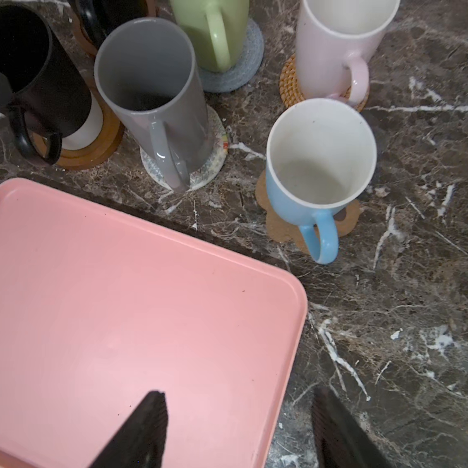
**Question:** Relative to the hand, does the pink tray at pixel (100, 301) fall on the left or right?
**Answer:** To grasp the pink tray at pixel (100, 301), the jaws have to slide left.

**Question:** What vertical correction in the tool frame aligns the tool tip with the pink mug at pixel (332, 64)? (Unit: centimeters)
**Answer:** The TCP, moving up or down in gripper coordinates to center on the pink mug at pixel (332, 64), needs to go 11.3 centimeters up.

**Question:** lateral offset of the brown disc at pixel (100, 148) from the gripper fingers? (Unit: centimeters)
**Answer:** The TCP must translate sideways to align with the brown disc at pixel (100, 148), by 16.7 centimeters left.

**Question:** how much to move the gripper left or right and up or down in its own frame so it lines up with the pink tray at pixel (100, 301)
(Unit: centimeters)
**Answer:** The sideways and vertical offset from the gripper's axis to the pink tray at pixel (100, 301) is 15.6 centimeters left and 10.2 centimeters down.

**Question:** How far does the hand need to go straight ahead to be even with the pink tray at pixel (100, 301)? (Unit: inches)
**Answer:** Along the tool axis, the pink tray at pixel (100, 301) sits beyond the tool tip by 7.4 inches.

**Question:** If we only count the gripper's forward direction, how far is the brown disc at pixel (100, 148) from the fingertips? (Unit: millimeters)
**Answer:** In the pointing direction, the distance still to close between the jaws and the brown disc at pixel (100, 148) is 280 millimeters.

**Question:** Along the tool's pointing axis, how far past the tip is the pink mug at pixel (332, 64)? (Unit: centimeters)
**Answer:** The gripper's remaining advance to be level with the pink mug at pixel (332, 64) is 23.8 centimeters.

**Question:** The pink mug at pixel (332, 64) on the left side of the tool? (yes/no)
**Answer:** No

